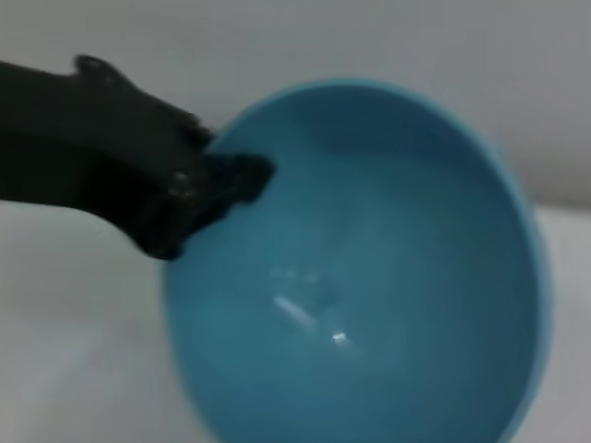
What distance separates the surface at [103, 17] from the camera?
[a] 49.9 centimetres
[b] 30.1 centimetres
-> a
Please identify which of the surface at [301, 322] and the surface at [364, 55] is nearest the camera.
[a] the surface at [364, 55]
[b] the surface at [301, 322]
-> b
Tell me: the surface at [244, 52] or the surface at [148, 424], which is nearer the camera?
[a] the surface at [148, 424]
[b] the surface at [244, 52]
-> a
